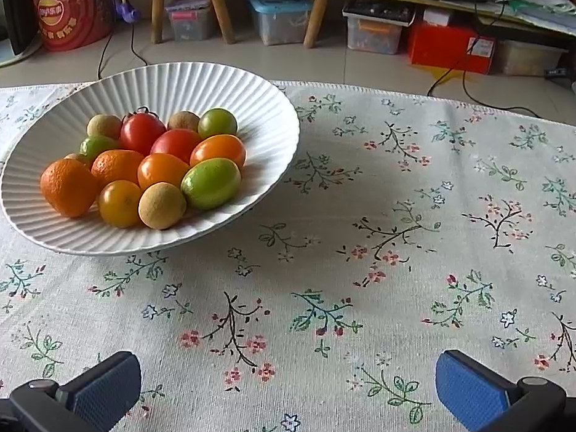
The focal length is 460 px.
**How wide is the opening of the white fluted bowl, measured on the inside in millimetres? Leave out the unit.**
195

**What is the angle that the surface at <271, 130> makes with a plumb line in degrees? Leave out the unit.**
60

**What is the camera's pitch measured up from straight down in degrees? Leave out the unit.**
44

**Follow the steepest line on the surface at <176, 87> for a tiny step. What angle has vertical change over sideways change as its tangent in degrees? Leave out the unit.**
28

